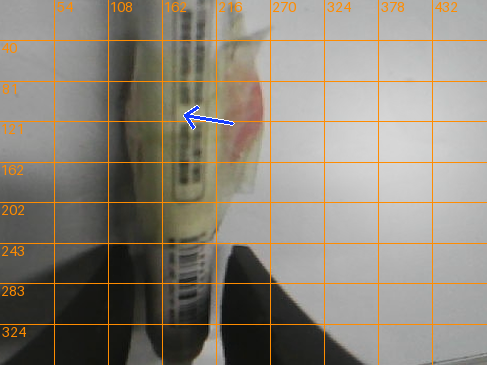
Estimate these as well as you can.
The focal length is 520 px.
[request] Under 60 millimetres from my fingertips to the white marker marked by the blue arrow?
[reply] yes
